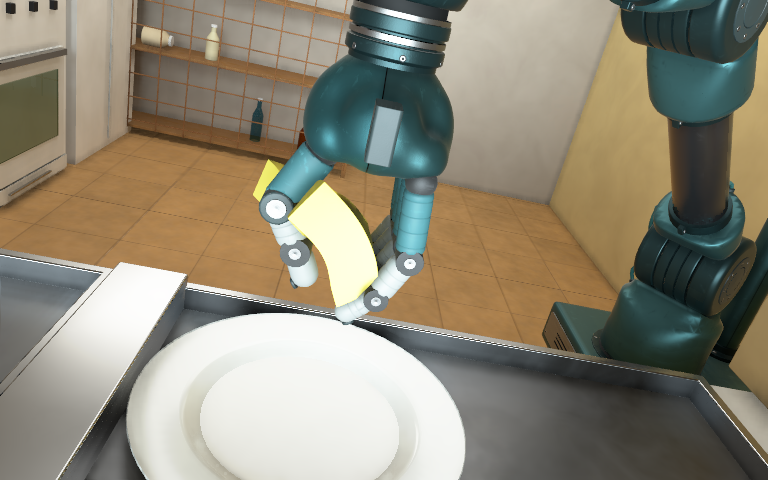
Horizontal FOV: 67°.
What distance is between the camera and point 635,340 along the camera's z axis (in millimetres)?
884

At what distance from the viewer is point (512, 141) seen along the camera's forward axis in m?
4.298

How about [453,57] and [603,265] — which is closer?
[603,265]

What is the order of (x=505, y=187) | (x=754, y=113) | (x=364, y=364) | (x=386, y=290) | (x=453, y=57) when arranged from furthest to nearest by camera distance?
(x=505, y=187), (x=453, y=57), (x=754, y=113), (x=364, y=364), (x=386, y=290)

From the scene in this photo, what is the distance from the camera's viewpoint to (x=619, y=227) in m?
3.360

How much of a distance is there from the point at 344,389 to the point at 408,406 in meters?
0.058

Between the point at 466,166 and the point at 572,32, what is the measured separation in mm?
1159

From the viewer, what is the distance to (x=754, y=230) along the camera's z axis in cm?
230.2

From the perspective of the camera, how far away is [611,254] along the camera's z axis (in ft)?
11.128

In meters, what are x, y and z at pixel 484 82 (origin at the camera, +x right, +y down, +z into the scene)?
(0.708, -1.109, 4.122)

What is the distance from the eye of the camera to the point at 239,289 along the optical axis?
2413mm

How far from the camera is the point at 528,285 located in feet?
10.099

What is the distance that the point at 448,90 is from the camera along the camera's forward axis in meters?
4.141

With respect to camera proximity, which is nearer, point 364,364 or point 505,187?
point 364,364

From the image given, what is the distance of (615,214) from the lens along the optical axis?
3437 millimetres

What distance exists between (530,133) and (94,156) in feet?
9.513

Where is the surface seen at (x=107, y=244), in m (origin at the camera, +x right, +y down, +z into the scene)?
(-1.185, 0.019, 2.508)

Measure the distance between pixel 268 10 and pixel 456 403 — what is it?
3.861 m

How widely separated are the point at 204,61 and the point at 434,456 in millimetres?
3691

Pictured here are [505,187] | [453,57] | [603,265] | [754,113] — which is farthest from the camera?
[505,187]

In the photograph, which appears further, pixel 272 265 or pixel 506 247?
pixel 506 247

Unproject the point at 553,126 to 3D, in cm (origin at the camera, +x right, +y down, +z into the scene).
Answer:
(123.3, -82.6, 425.8)

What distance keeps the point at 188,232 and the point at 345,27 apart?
6.404ft
